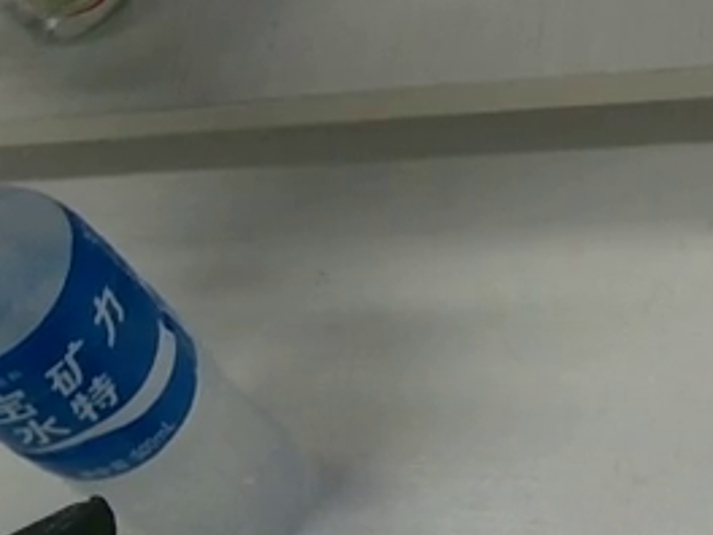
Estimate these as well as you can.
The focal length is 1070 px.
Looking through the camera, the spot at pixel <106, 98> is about 459mm away.
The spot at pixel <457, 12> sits 421mm from the camera.
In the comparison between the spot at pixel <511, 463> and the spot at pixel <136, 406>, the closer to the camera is the spot at pixel <136, 406>.
